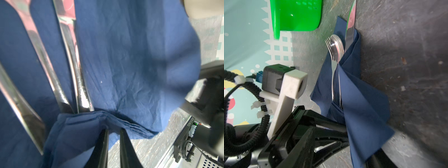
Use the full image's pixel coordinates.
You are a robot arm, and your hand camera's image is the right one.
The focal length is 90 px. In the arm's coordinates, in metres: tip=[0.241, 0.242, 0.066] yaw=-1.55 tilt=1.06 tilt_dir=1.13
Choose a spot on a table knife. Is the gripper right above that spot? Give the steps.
Table knife: at (351, 24)
Going straight down, the gripper lands at: (371, 119)
Gap right in the image: about -0.036 m
Gap up in the image: about 0.126 m
Image right, in the arm's axes = (cos(yaw), sin(yaw)) = (cos(-1.55), sin(-1.55)) = (0.021, -1.000)
Image up, in the arm's axes = (-sin(yaw), cos(yaw)) = (1.000, 0.021)
Move = gap right * image right + gap up * image up = -0.036 * (0.021, -1.000) + 0.126 * (1.000, 0.021) = (0.125, 0.039) m
Target = tip + move = (0.241, 0.242) + (0.125, 0.039) = (0.366, 0.281) m
Distance to move = sqrt(0.125^2 + 0.039^2) = 0.131 m
Lined up (within 0.02 m)? 0.131 >= 0.02, so no
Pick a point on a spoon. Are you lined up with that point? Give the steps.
Spoon: at (337, 48)
Going straight down, the gripper lands at: (371, 119)
Gap right in the image: about -0.056 m
Gap up in the image: about 0.096 m
Image right, in the arm's axes = (cos(yaw), sin(yaw)) = (cos(-1.55), sin(-1.55)) = (0.021, -1.000)
Image up, in the arm's axes = (-sin(yaw), cos(yaw)) = (1.000, 0.021)
Move = gap right * image right + gap up * image up = -0.056 * (0.021, -1.000) + 0.096 * (1.000, 0.021) = (0.095, 0.058) m
Target = tip + move = (0.241, 0.242) + (0.095, 0.058) = (0.336, 0.300) m
Distance to move = sqrt(0.095^2 + 0.058^2) = 0.111 m
Lined up (within 0.02 m)? 0.111 >= 0.02, so no
